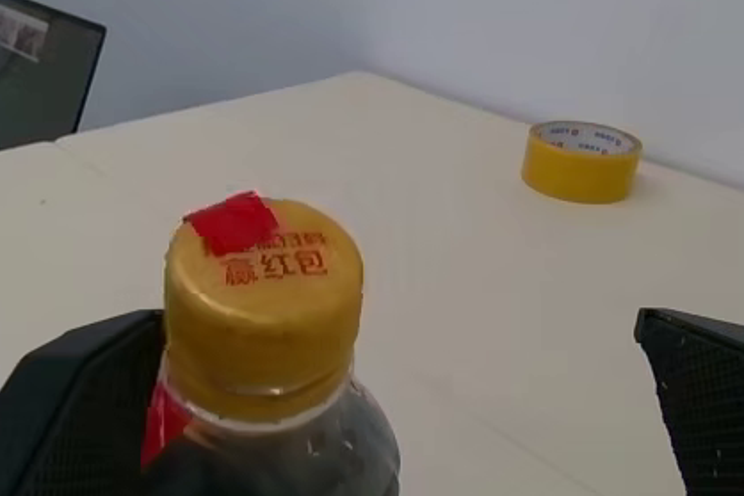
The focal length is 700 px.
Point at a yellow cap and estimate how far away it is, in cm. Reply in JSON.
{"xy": [262, 319], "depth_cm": 8.7}
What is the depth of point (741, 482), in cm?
7.9
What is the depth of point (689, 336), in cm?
9.1
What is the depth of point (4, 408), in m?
0.068
